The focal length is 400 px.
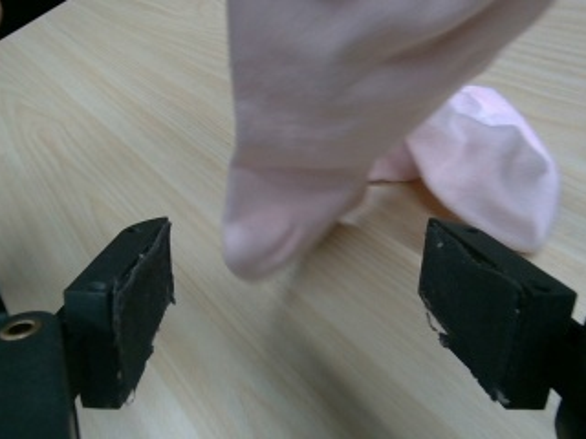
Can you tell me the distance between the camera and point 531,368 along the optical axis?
0.238 ft

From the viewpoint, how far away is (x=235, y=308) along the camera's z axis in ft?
0.56

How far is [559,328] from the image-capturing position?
0.07 m

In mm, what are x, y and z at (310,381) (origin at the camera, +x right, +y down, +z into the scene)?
(6, 61, 150)

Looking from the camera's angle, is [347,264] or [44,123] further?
[44,123]

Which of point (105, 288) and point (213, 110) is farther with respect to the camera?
point (213, 110)

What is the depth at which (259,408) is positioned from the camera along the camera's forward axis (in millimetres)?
147

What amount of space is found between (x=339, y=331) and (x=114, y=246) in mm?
103

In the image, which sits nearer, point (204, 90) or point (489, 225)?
point (489, 225)

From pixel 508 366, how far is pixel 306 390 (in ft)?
0.30

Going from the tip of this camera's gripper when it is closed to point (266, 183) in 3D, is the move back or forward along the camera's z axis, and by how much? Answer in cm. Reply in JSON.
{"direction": "forward", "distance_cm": 2.5}

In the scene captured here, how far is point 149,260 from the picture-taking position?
81mm

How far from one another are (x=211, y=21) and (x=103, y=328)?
12.46 inches

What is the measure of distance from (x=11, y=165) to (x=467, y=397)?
29.9cm

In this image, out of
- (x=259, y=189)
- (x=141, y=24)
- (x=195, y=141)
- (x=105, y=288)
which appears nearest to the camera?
(x=105, y=288)

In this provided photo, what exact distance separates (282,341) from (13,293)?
14.7 centimetres

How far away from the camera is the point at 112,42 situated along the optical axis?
13.21 inches

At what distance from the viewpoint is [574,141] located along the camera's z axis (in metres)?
0.19

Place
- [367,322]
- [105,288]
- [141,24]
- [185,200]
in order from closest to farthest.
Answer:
[105,288] < [367,322] < [185,200] < [141,24]

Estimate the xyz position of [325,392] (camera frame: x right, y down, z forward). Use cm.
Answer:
(1.1, 6.3, 14.7)

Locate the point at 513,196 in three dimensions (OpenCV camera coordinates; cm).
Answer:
(9.0, -0.9, 16.9)

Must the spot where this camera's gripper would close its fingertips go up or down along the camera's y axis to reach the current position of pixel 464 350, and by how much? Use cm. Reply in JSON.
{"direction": "down", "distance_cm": 2.1}

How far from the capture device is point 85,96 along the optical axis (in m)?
0.29

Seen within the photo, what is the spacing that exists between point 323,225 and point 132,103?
193 millimetres

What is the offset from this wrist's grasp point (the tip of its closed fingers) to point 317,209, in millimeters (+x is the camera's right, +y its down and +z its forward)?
(9, -10, 38)

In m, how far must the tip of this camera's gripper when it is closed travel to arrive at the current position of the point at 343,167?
0.04

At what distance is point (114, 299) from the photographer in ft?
0.21
